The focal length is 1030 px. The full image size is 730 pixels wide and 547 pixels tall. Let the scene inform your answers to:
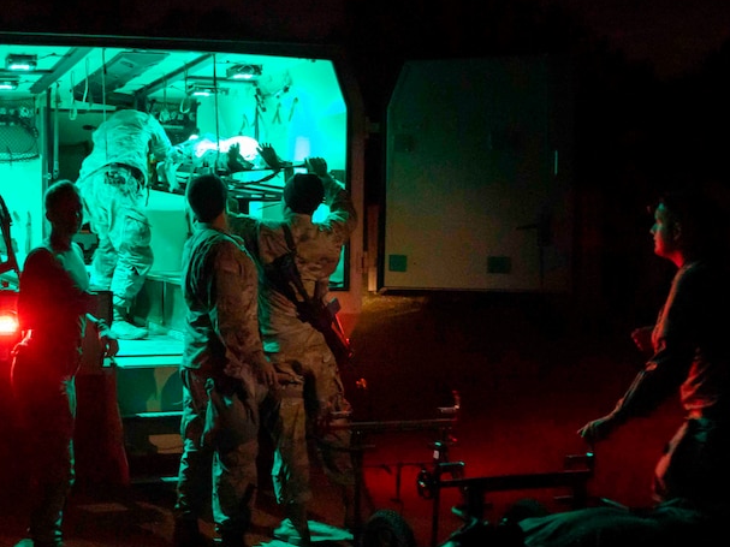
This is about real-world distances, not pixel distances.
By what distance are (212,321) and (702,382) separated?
7.91 ft

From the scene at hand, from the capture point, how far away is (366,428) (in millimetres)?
4453

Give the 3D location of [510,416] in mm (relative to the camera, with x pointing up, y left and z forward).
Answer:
(-1405, -1417, 10225)

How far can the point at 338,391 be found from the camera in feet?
19.4

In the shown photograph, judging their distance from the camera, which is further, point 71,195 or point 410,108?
point 410,108

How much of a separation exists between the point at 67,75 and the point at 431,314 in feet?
32.9

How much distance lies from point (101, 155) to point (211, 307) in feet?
9.79

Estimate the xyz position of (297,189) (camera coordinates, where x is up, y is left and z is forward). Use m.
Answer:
(0.47, 0.38, 5.80)

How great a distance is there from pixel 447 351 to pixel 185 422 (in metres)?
9.88

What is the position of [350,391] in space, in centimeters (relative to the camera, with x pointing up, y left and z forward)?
(-70, 9, 611)

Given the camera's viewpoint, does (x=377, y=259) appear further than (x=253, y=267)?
Yes

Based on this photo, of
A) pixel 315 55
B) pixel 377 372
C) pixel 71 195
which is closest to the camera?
pixel 71 195

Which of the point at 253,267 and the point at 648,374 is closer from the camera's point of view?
the point at 648,374

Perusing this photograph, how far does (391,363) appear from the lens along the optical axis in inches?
539

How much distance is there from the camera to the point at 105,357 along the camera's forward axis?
6067 mm

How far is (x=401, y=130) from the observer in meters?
6.62

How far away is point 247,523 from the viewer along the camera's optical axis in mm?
5049

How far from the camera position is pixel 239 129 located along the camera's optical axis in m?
8.90

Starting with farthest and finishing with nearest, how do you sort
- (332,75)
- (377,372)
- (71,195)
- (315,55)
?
(377,372) > (332,75) > (315,55) > (71,195)

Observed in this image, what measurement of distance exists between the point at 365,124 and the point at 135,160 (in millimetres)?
1892

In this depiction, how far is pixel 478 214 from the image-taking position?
21.3ft

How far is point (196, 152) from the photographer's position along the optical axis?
26.1 ft

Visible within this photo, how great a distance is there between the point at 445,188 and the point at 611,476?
2827 millimetres
